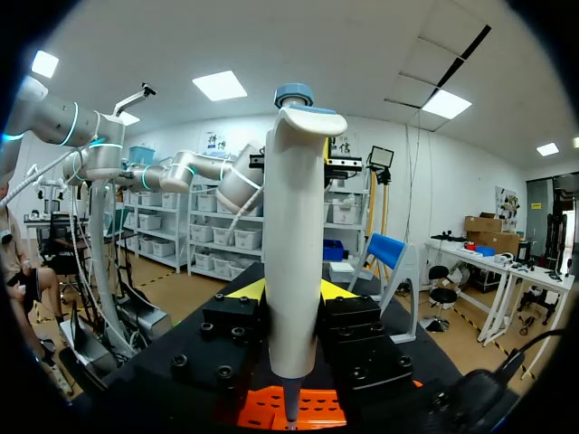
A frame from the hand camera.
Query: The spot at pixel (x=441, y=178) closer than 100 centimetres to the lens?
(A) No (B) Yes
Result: A
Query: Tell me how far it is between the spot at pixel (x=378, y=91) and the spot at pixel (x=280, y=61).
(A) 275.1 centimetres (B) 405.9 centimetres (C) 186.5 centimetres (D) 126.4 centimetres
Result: D
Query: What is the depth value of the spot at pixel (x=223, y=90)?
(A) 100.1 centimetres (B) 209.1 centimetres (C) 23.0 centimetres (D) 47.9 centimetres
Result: B
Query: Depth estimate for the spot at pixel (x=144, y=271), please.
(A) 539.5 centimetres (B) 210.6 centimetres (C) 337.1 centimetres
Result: B
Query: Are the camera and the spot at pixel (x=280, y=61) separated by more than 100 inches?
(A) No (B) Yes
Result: A
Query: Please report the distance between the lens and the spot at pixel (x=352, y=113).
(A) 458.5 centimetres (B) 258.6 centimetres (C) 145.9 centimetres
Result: B
